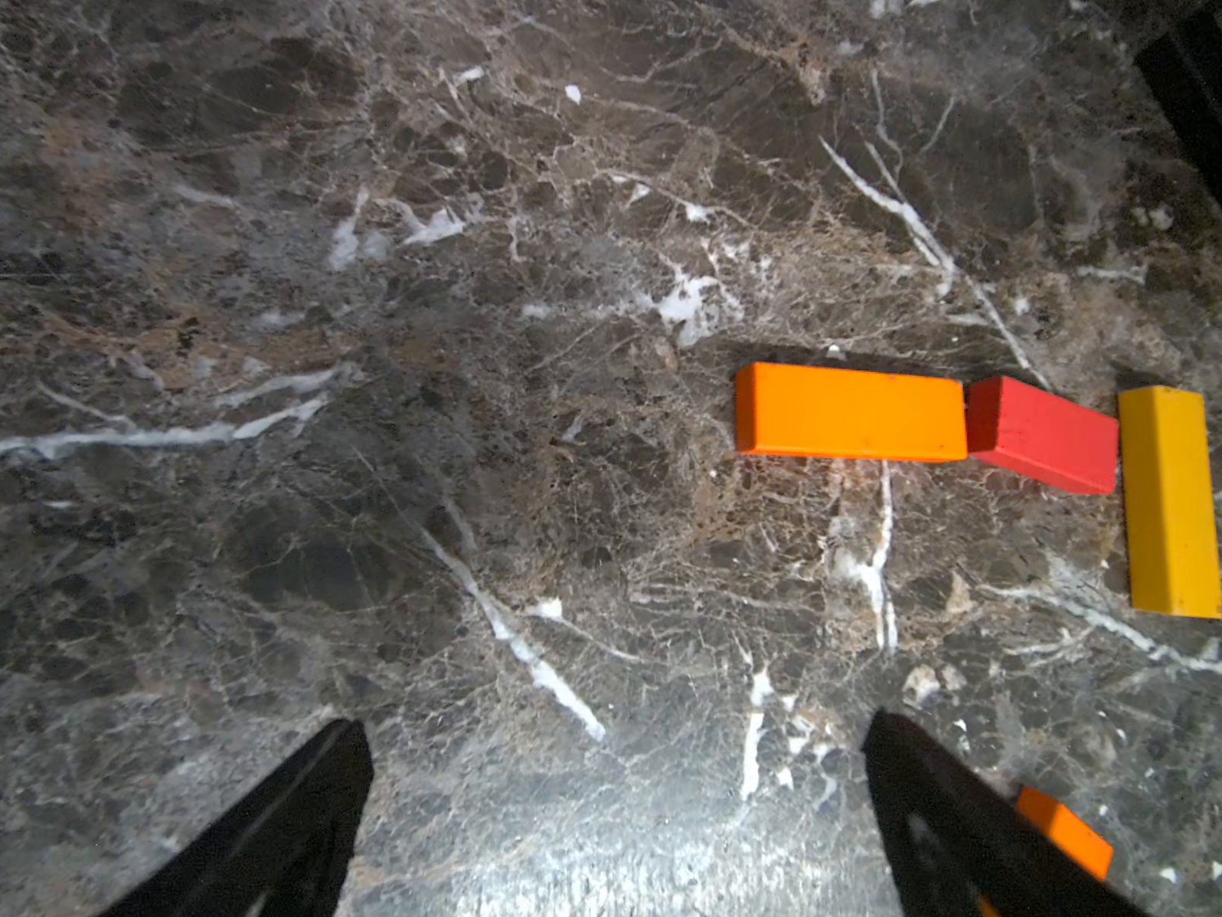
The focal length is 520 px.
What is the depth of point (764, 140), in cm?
20.8
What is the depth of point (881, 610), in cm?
19.4
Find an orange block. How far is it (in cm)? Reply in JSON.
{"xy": [803, 410], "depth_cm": 18.1}
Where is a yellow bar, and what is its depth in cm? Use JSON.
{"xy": [1161, 416], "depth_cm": 22.2}
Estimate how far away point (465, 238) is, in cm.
17.5
